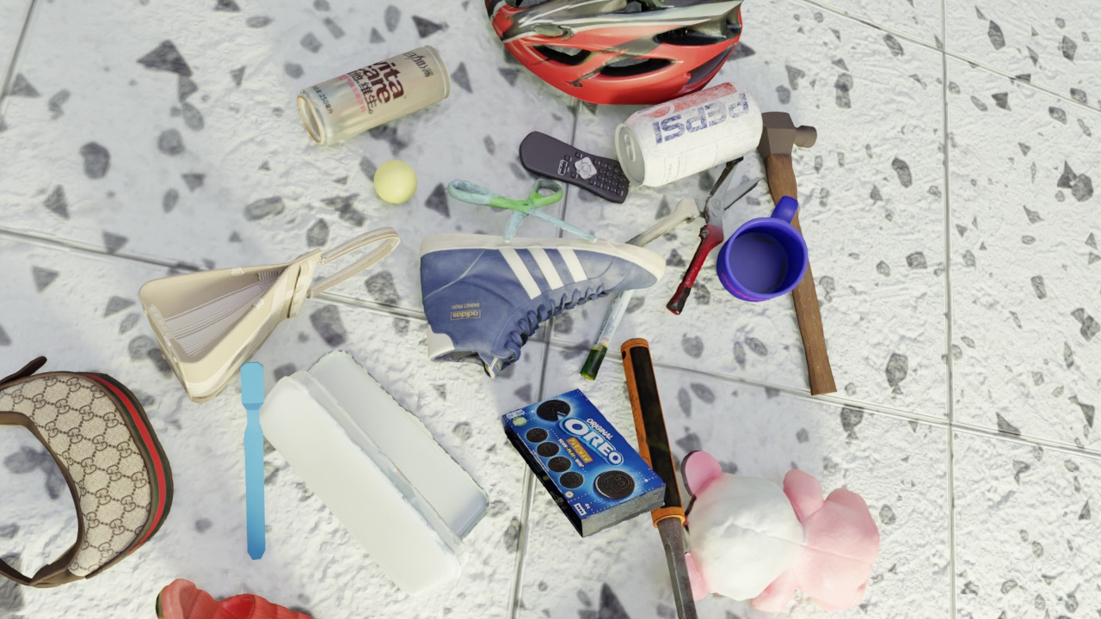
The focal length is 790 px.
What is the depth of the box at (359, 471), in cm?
67.2
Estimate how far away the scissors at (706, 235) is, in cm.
81.8
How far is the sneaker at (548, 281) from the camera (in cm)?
72.1
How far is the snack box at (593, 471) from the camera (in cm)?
69.0
